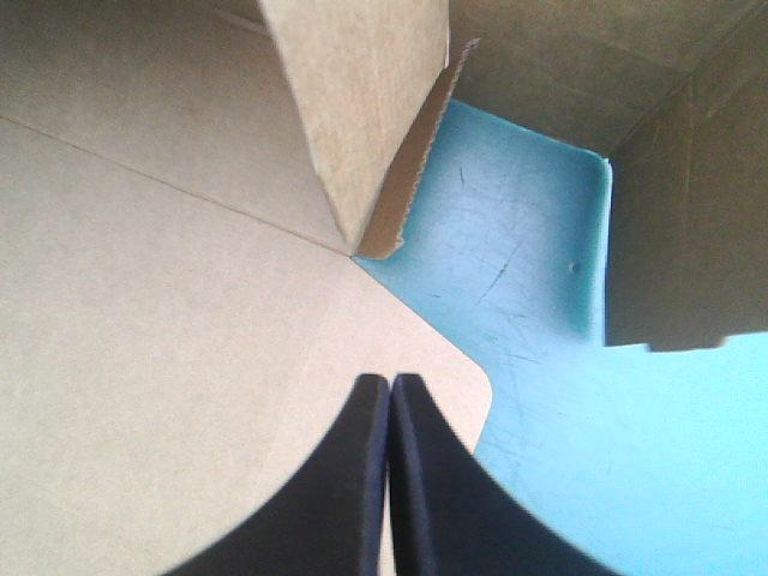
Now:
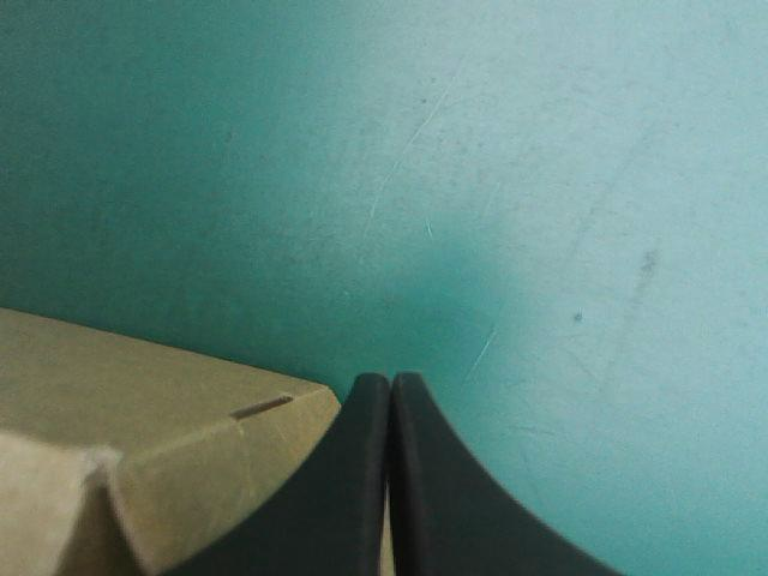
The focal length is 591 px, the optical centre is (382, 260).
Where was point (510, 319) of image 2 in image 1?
[520, 262]
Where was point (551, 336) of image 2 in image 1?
[552, 281]
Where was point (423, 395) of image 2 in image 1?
on the gripper
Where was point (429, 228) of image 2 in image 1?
[463, 178]
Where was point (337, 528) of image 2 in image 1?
on the gripper
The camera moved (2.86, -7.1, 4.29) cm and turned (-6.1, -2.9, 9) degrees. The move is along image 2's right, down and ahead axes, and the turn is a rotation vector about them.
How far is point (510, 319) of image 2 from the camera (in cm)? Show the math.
Match in image 1: (520, 262)
Lens distortion: small
With the camera's turn undone = (520, 262) rotated by (6.1, 2.9, -9) degrees = (547, 174)
Shift in y = 174 - 319 = -145 px
Pixels from centre = 174 - 260 = -86 px
Depth = (focal length · move down - pixels from centre · move ahead) / shift = (591 · (-7.1) - (-86) · 4.29) / (-145) = (-4196.1 - (-368.94)) / (-145) = -3827.16 / (-145) = 26.4 cm
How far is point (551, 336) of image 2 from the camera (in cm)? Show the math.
Match in image 1: (552, 281)
Lens distortion: small
With the camera's turn undone = (552, 281) rotated by (6.1, 2.9, -9) degrees = (582, 188)
Shift in y = 188 - 336 = -148 px
Pixels from centre = 188 - 260 = -72 px
Depth = (focal length · move down - pixels from centre · move ahead) / shift = (591 · (-7.1) - (-72) · 4.29) / (-148) = (-4196.1 - (-308.88)) / (-148) = -3887.22 / (-148) = 26.3 cm
